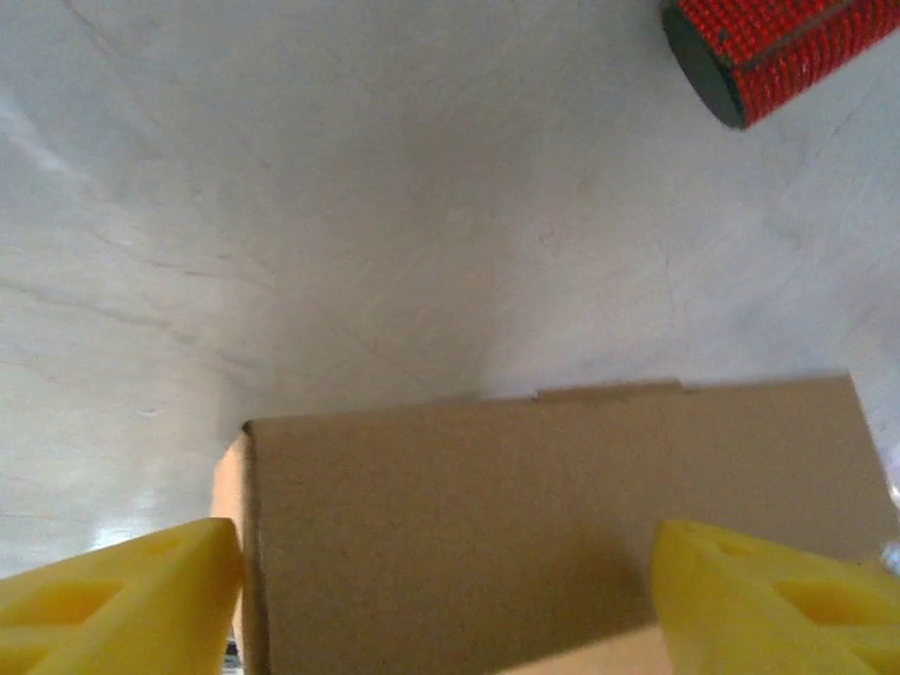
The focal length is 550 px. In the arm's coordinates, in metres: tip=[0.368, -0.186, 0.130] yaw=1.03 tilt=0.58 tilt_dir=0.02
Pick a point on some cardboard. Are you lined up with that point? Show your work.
Cardboard: pixel (473, 537)
Going straight down, the gripper lands at: (446, 548)
Gap right in the picture ~ 0.004 m
Gap up in the picture ~ 0.003 m
Picture right, in the arm's axes = (cos(yaw), sin(yaw)) = (cos(1.03), sin(1.03)) = (0.515, 0.857)
Picture up, in the arm's axes = (-sin(yaw), cos(yaw)) = (-0.857, 0.515)
Move = gap right * picture right + gap up * picture up = 0.004 * (0.515, 0.857) + 0.003 * (-0.857, 0.515) = (-0.001, 0.005) m
New position = tip + move = (0.368, -0.186) + (-0.001, 0.005) = (0.367, -0.181) m
Distance to move = sqrt((-0.001)**2 + 0.005**2) = 0.005 m
Lined up (within 0.02 m)? 0.005 < 0.02, so yes
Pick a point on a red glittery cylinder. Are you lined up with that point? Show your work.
Red glittery cylinder: pixel (748, 55)
Going straight down, the gripper lands at: (446, 548)
Gap right in the picture ~ 0.095 m
Gap up in the picture ~ 0.035 m
Picture right, in the arm's axes = (cos(yaw), sin(yaw)) = (cos(1.03), sin(1.03)) = (0.515, 0.857)
Picture up, in the arm's axes = (-sin(yaw), cos(yaw)) = (-0.857, 0.515)
Move = gap right * picture right + gap up * picture up = 0.095 * (0.515, 0.857) + 0.035 * (-0.857, 0.515) = (0.019, 0.099) m
New position = tip + move = (0.368, -0.186) + (0.019, 0.099) = (0.387, -0.087) m
Distance to move = sqrt(0.019**2 + 0.099**2) = 0.101 m
Lined up (within 0.02 m)? 0.101 >= 0.02, so no
